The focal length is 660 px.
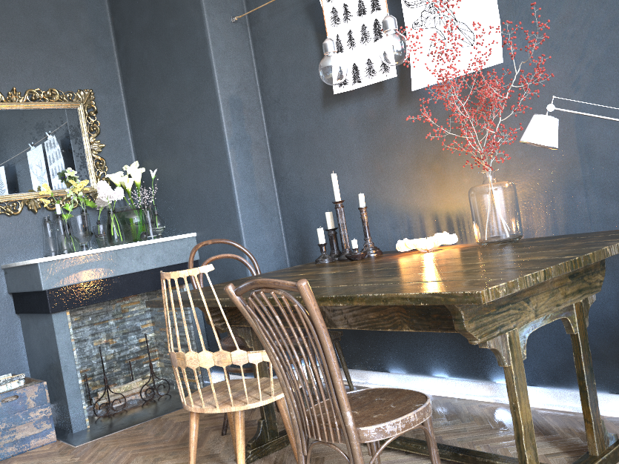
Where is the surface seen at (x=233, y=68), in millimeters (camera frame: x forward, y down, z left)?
(3788, -943, 441)

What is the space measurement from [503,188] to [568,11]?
71cm

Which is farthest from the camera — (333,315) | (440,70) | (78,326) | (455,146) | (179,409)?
(78,326)

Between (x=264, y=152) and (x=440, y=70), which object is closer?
(x=440, y=70)

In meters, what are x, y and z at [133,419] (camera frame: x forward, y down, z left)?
(3.62, 1.04, 0.98)

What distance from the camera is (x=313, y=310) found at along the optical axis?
155cm

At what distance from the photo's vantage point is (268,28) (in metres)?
3.76

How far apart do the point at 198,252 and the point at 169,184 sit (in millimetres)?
503

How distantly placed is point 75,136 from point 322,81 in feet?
5.77

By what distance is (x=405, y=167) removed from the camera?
317cm

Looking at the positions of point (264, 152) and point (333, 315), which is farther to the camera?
point (264, 152)

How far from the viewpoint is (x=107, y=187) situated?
3939mm

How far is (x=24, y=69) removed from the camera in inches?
161

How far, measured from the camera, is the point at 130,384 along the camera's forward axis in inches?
156

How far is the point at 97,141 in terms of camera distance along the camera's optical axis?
170 inches

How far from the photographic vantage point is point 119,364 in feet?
14.0

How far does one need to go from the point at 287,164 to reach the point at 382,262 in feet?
4.47

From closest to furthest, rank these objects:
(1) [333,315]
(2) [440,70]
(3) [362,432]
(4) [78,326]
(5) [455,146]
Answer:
(3) [362,432], (1) [333,315], (2) [440,70], (5) [455,146], (4) [78,326]

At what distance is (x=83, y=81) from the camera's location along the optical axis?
14.2 feet

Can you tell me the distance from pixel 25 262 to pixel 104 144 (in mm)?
1145

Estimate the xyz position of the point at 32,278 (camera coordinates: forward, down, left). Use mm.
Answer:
(3535, 252, 1508)

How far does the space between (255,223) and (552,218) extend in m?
1.71
